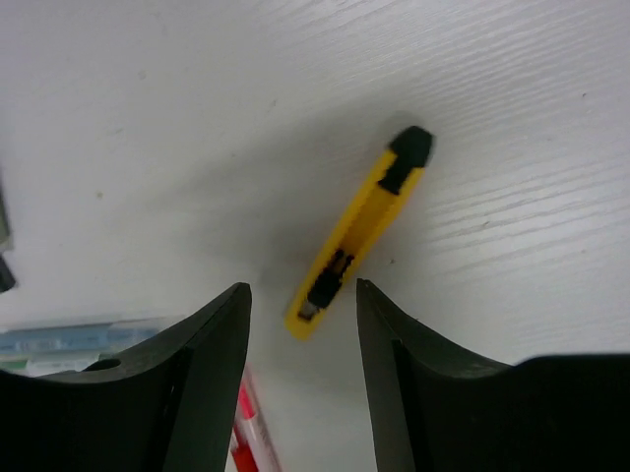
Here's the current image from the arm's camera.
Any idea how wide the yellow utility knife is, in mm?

Something like 16 mm.

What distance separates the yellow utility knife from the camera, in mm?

The depth is 132 mm.

